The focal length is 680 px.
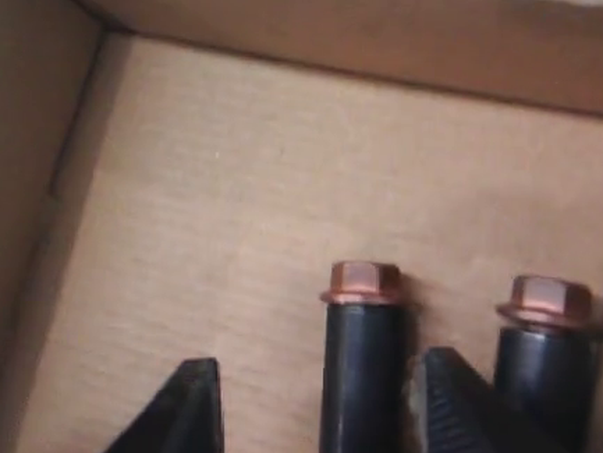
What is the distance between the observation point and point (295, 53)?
17.9 cm

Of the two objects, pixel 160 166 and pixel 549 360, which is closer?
pixel 549 360

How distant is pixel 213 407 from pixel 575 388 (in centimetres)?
7.7

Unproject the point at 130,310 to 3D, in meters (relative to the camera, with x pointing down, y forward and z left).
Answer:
(0.022, 0.186, 0.046)

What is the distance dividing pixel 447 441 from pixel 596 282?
0.079 metres

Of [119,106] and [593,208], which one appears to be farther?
[119,106]

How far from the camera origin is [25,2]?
16.7 centimetres

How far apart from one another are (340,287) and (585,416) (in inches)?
2.26

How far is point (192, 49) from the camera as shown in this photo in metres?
0.194

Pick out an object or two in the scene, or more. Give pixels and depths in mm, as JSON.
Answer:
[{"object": "box", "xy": [21, 177], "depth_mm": 180}]

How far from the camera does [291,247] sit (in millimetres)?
179

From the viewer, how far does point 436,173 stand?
0.571ft

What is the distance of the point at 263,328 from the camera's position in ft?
0.582

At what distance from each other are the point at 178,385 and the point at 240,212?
8.8cm

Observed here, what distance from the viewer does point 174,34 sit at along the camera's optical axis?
0.190 m

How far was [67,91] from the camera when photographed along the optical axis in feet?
0.622

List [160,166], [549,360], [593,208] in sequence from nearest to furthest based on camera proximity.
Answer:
[549,360] < [593,208] < [160,166]

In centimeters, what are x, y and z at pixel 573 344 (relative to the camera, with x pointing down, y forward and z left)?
(2.4, 14.1, -5.6)
